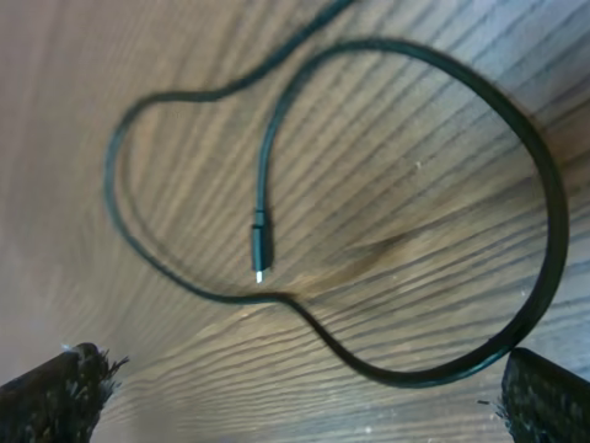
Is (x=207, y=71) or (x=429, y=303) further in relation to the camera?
(x=207, y=71)

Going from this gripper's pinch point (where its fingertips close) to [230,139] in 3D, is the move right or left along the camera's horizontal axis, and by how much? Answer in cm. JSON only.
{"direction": "left", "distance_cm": 3.4}

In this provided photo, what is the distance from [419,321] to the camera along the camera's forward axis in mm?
161

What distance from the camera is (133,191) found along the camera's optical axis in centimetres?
25.3

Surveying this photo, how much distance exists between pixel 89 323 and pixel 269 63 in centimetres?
30.9

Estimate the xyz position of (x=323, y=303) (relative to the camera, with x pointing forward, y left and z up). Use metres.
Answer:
(0.189, -0.014, -0.039)

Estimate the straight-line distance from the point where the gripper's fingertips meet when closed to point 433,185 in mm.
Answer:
80

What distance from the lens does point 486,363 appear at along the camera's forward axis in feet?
0.49

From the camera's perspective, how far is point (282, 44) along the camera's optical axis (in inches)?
6.19

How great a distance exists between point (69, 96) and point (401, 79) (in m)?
0.22

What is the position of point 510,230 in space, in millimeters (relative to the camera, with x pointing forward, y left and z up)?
(129, -72, -3)

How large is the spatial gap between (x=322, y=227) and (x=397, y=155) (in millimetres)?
48

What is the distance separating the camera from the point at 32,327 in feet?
1.55

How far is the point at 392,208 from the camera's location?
0.499 feet

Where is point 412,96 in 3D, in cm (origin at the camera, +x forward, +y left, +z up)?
(13.4, -4.0, 4.3)

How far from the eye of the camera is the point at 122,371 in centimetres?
35.7

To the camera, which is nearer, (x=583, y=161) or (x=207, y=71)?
(x=583, y=161)

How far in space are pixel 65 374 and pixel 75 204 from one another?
0.853 feet

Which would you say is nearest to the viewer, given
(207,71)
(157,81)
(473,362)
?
(473,362)

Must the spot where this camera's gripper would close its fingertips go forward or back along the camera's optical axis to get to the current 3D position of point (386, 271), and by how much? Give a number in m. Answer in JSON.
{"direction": "forward", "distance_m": 0.068}

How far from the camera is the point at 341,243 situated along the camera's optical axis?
17.2 centimetres

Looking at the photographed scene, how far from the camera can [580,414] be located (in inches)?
2.68

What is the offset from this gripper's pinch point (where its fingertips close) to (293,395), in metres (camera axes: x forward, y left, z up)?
(0.131, 0.005, -0.064)

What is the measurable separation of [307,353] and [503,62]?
0.520 feet

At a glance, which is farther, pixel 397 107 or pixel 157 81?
pixel 157 81

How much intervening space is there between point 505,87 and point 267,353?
178 mm

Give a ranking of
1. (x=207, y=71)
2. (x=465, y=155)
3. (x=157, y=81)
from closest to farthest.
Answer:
(x=465, y=155) → (x=207, y=71) → (x=157, y=81)
